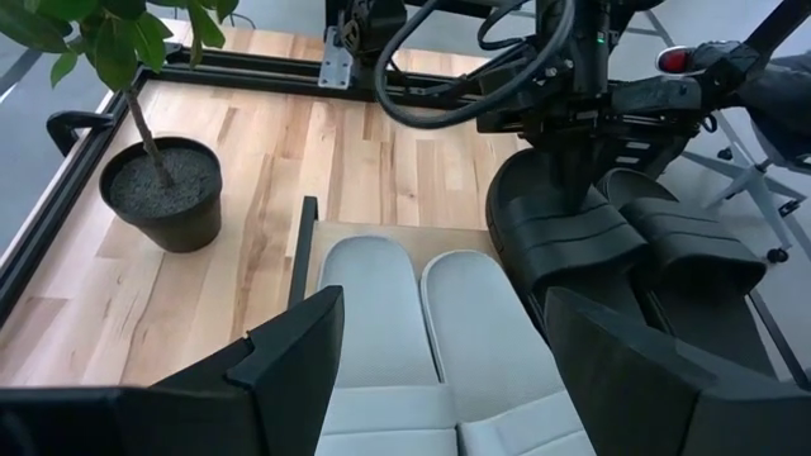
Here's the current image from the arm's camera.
Query: How far to the side of the end effector does the black slide lie, in mm? Format: JSON Use signs: + is left.
Result: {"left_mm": -192}
Query: Distance the end effector must still advance to come level with the black slide, in mm? Format: JSON
Result: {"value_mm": 234}
